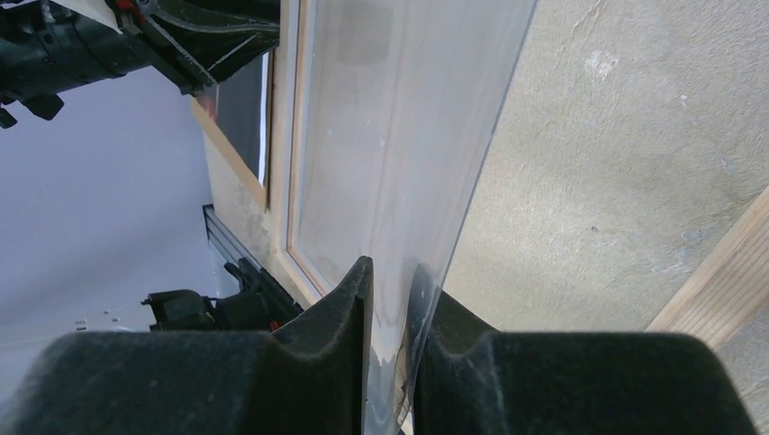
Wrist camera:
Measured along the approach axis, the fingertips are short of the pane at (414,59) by 14cm.
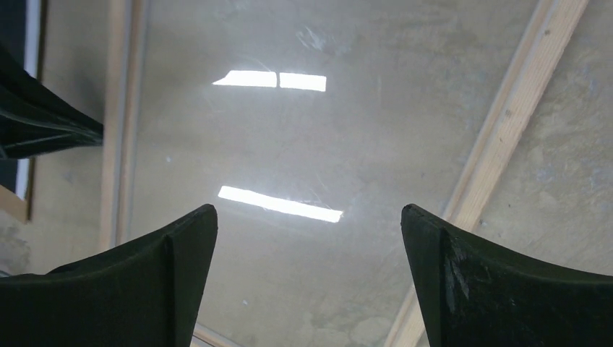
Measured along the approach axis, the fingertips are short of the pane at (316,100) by 12cm.
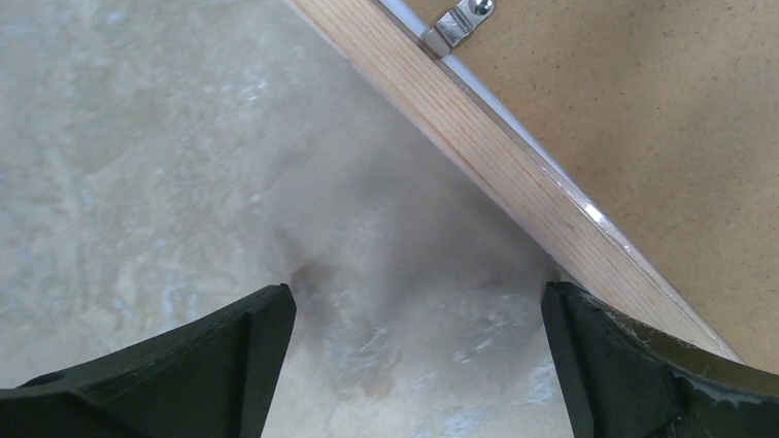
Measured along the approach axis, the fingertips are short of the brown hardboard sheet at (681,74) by 3cm.
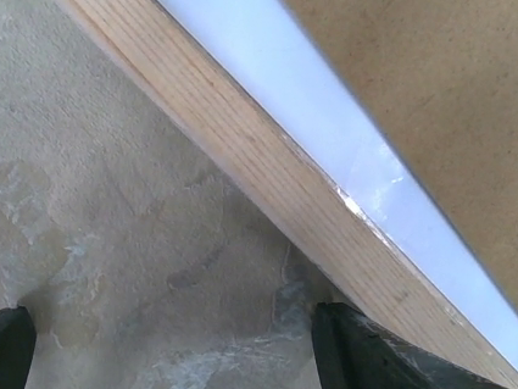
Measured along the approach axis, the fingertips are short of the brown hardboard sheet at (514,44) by 4cm.
